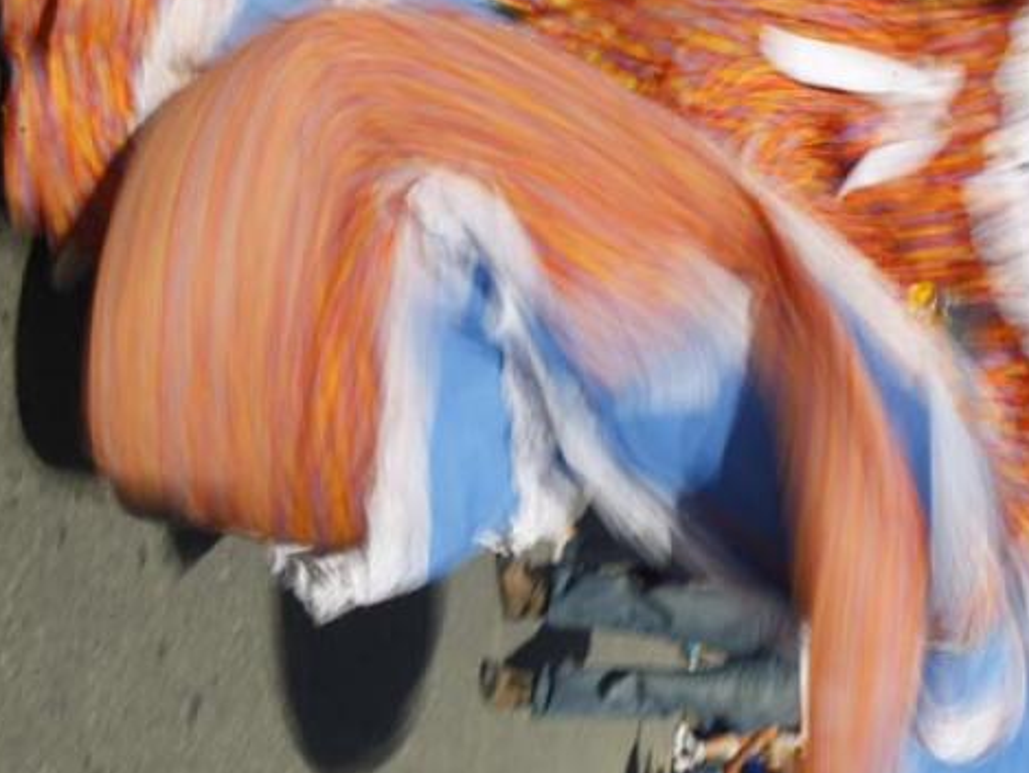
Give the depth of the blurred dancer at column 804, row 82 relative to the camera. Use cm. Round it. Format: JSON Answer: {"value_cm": 312}
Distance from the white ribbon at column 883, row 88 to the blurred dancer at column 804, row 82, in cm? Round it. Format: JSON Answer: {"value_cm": 10}
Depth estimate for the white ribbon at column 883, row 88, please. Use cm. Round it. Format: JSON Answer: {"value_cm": 310}
